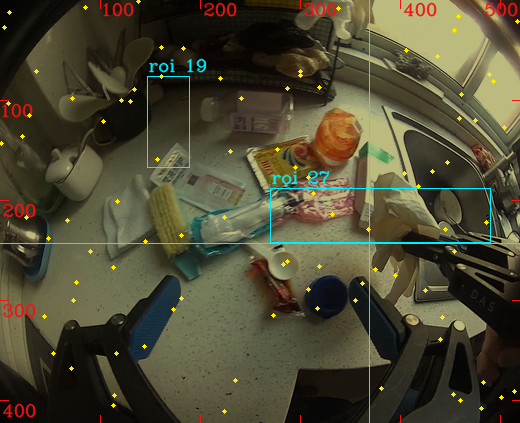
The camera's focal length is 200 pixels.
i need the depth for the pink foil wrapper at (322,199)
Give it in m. 0.227
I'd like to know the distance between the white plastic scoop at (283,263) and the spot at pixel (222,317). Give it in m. 0.085
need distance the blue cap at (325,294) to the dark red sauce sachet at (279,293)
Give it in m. 0.046
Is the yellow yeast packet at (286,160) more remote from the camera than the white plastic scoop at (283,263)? Yes.
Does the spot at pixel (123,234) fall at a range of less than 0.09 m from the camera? No.
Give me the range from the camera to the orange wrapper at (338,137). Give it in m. 0.221
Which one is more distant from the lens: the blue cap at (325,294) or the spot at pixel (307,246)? spot at pixel (307,246)
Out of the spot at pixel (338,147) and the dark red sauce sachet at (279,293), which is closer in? dark red sauce sachet at (279,293)
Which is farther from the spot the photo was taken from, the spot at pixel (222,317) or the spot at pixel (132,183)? spot at pixel (132,183)
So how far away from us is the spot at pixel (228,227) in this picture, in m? 0.192
